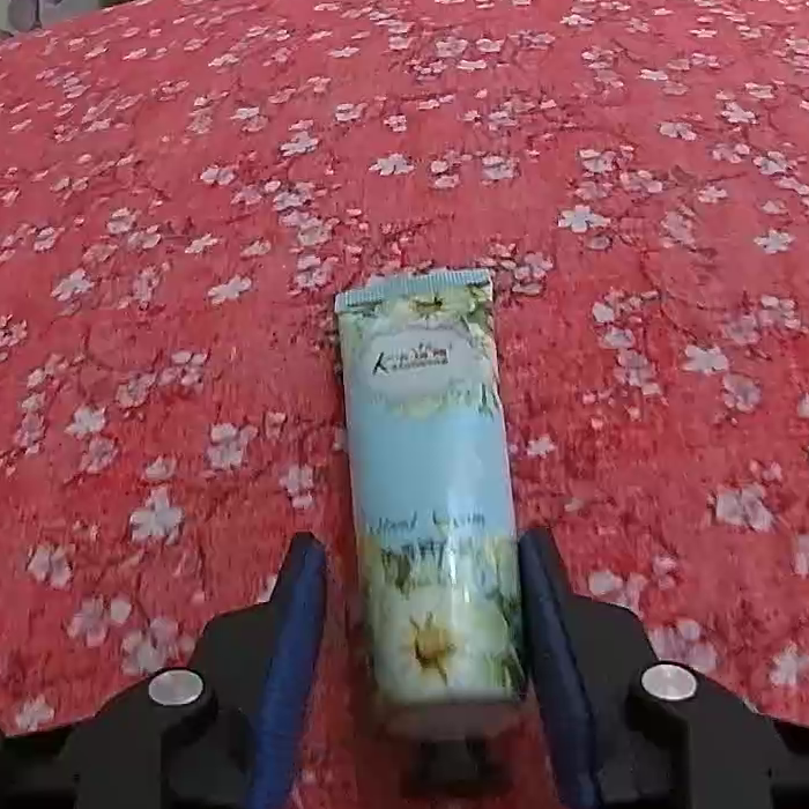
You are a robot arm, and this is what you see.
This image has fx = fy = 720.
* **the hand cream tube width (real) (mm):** 26
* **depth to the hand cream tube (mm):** 112
